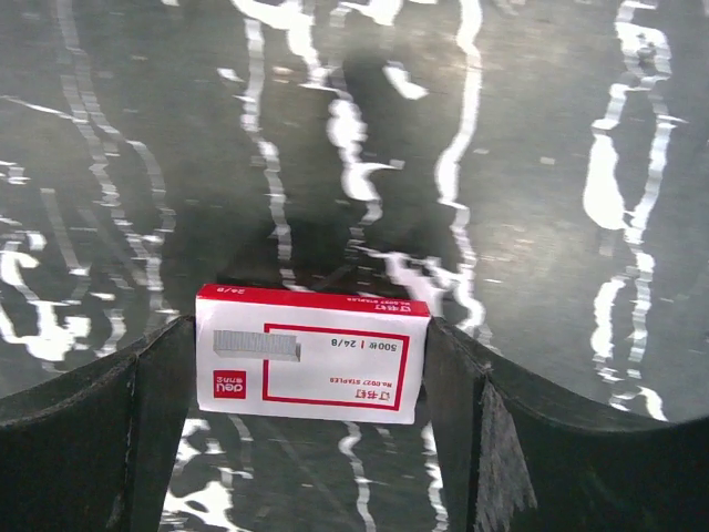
From the image, the width of the white box is estimated at 39 mm.
Relative to the camera, the white box sits at a depth of 141 mm.
A straight line from the red label at (229, 379) to the white box at (304, 354) would be 24 mm long.
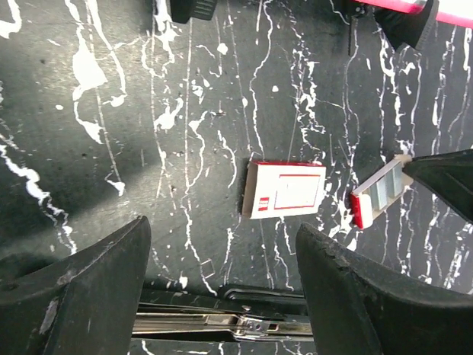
Relative to the camera, the red label at (263, 202) sits at a depth of 233 mm.
A straight line from the red label at (263, 202) to the white box at (284, 186) would be 21 mm long.
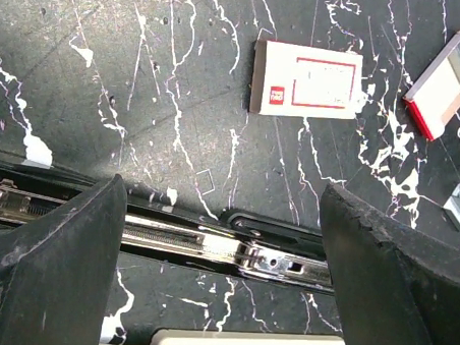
Relative to the camera, the red label sits at a depth of 237 mm.
A straight line from the red label at (277, 91) to the white box at (307, 78) would be 21 mm long.
